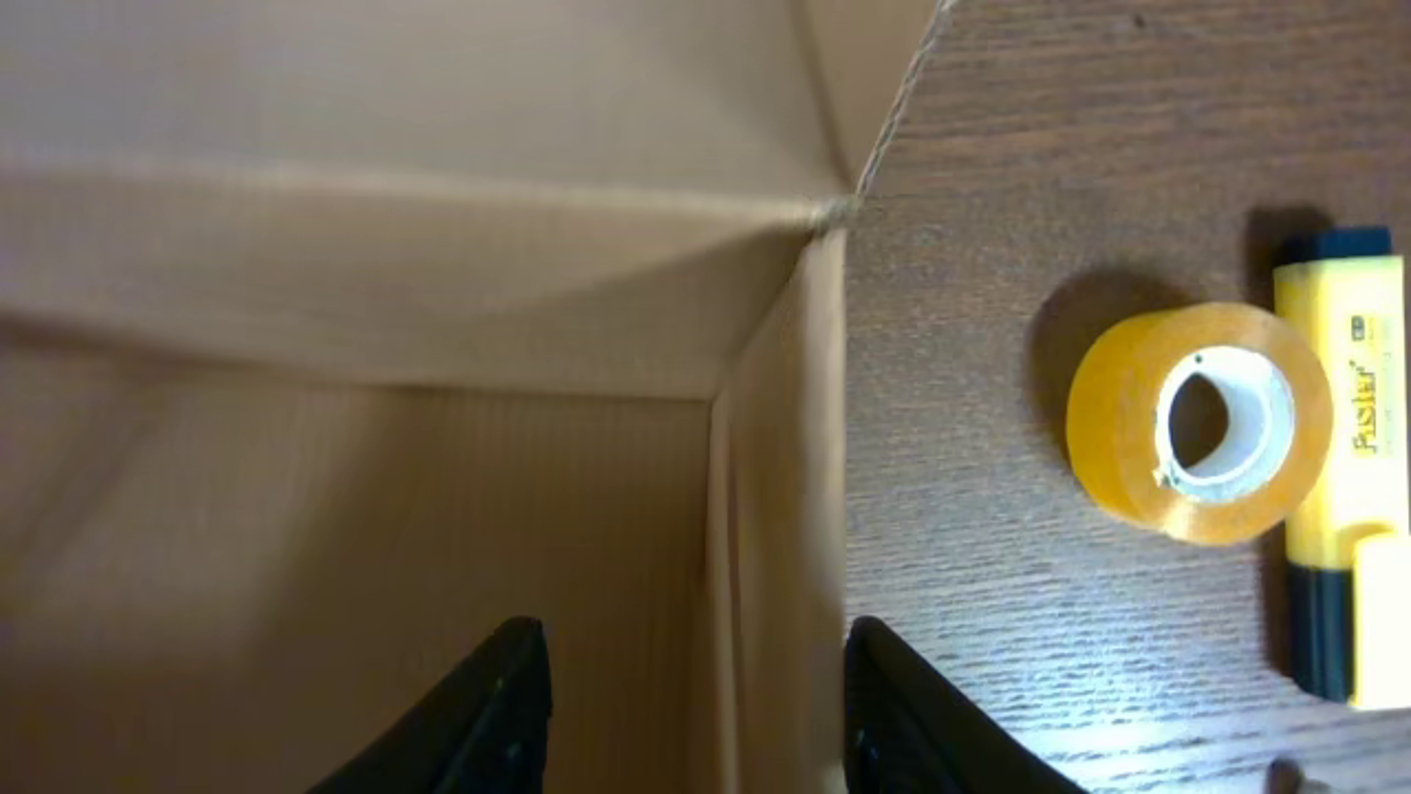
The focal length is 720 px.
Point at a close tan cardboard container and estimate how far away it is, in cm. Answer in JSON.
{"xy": [349, 488], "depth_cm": 16.9}
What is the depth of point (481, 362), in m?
0.152
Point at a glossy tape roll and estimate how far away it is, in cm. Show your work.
Position in the image: (1207, 499)
Opposite edges: (1199, 305), (1199, 543)
Apparent size = 543 - 305 = 238 px
Actual size ~ 5.6 cm
Depth = focal length * actual size / apparent size = 720 * 5.6 / 238 = 16.9 cm
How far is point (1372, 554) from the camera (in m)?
0.172
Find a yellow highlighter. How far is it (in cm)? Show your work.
Position in the image: (1339, 301)
Opposite edges: (1335, 229), (1358, 707)
Apparent size = sqrt((1358 - 1335)**2 + (707 - 229)**2) = 479 px
Actual size ~ 11.7 cm
Depth = focal length * actual size / apparent size = 720 * 11.7 / 479 = 17.6 cm
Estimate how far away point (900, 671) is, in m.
0.075
